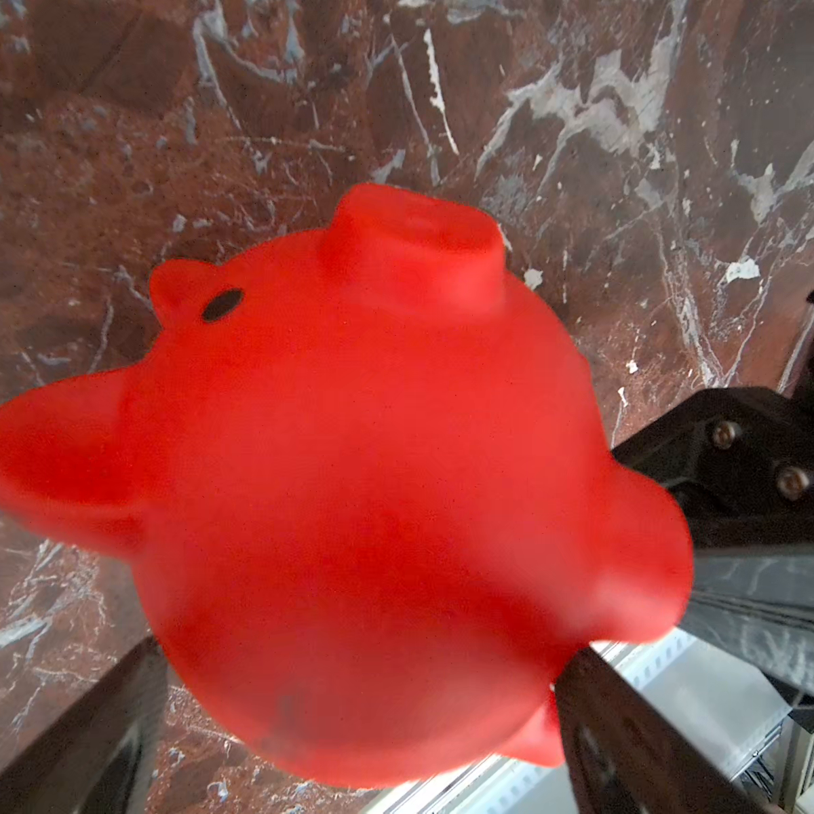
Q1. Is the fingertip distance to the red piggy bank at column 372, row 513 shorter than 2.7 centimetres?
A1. no

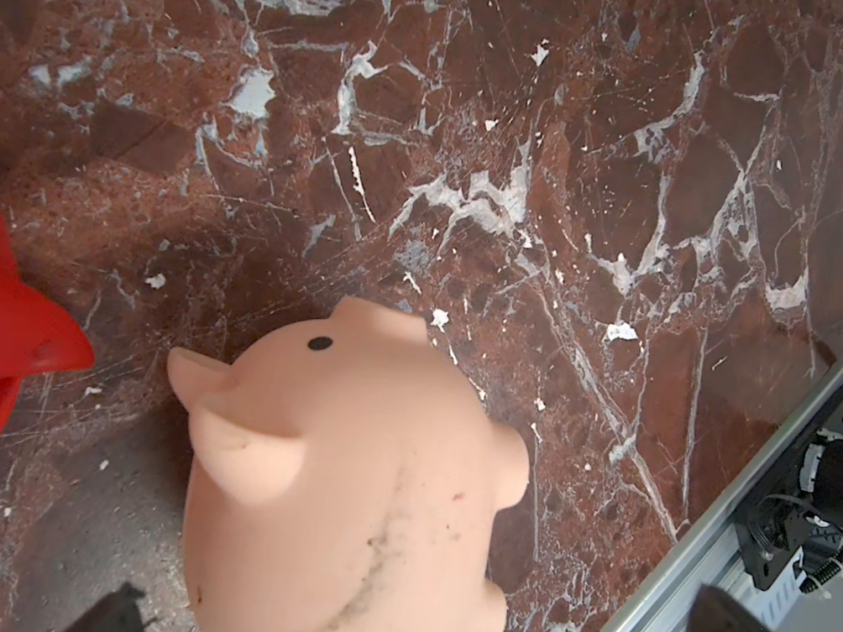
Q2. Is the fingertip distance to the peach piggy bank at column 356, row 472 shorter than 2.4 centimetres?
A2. no

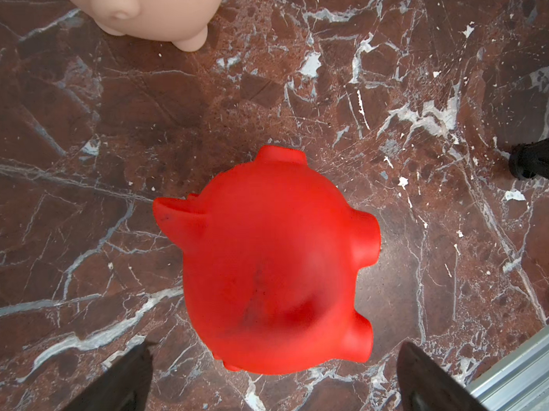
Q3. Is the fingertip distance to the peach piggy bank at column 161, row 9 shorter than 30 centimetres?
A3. yes

